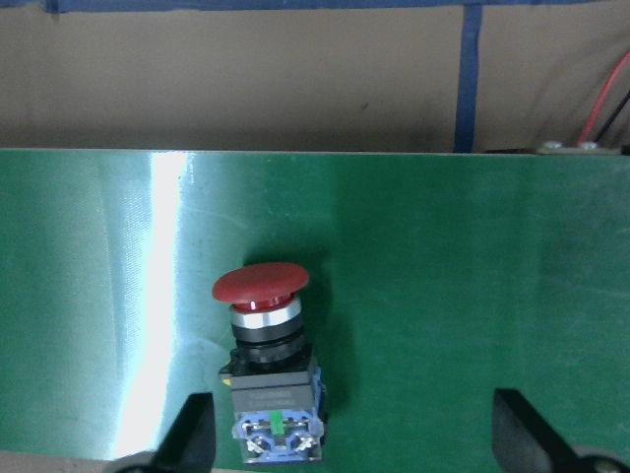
Q1. Identify whether the red button is left or right of the gripper in the image. Answer in a sentence.
A1. The answer is left.

Q2. How far ahead of your fingertips is the red button, counting only the way the gripper faces, in centimetres? Tell me briefly.
A2. 1.0 cm ahead.

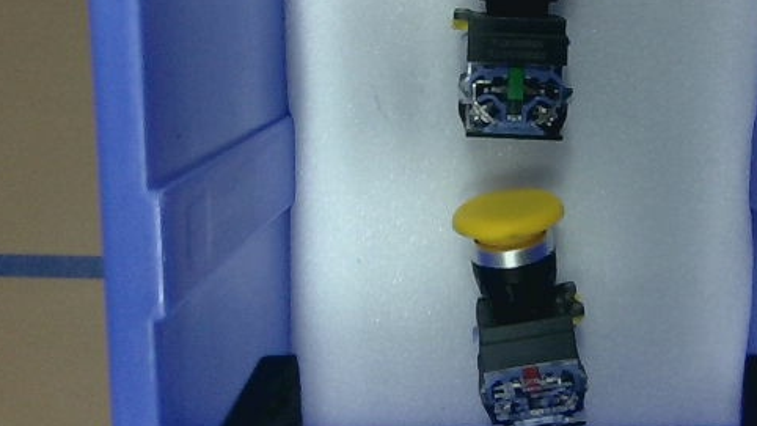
Q3. How far ahead of your fingertips is the yellow button seen at <511, 219>, counting only the way the gripper faces, in centimetres? Tell me briefly.
A3. 8.5 cm ahead.

